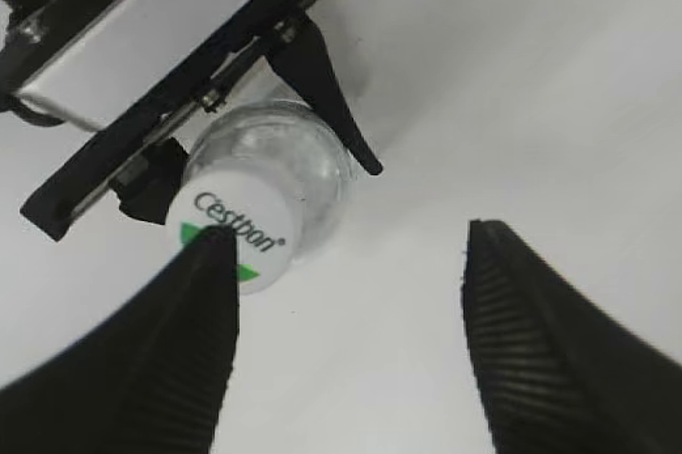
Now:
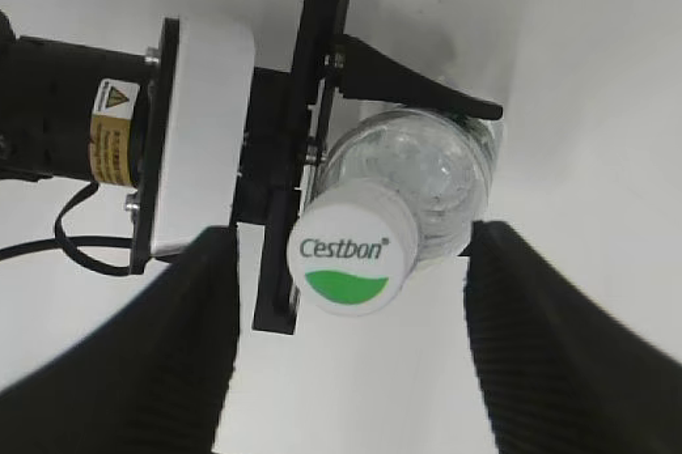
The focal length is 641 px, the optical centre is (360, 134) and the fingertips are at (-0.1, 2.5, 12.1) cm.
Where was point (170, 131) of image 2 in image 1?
out of view
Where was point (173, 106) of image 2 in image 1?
out of view
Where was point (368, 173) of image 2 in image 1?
[275, 159]
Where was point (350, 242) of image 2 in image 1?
[248, 221]
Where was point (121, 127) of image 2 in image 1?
out of view
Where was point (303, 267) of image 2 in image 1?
[186, 216]
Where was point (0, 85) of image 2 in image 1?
out of view
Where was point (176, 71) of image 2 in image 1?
out of view
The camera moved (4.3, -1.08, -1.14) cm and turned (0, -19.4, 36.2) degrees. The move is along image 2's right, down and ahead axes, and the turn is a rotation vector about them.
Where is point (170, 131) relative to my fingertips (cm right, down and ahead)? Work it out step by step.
In image 1: out of view, so can't triangulate
Depth by eye ≈ 19.0 cm
Right of the camera = (x - centre x) × depth / focal length = (170 - 360) × 19.0 / 641 = -5.6 cm
Down from the camera = (y - centre y) × depth / focal length = (131 - 134) × 19.0 / 641 = -0.1 cm
Offset = (right, down, depth) - fingertips = (-5.6, -0.1, 19.0) - (-0.1, 2.5, 12.1) = (-5.5, -2.6, 6.9) cm
Between the fingers? no
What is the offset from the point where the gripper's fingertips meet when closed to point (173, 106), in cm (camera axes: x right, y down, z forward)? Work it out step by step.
In image 1: out of view, so can't triangulate
Depth by eye ≈ 18.9 cm
Right of the camera = (x - centre x) × depth / focal length = (173 - 360) × 18.9 / 641 = -5.5 cm
Down from the camera = (y - centre y) × depth / focal length = (106 - 134) × 18.9 / 641 = -0.8 cm
Offset = (right, down, depth) - fingertips = (-5.5, -0.8, 18.9) - (-0.1, 2.5, 12.1) = (-5.4, -3.3, 6.8) cm
Between the fingers? no
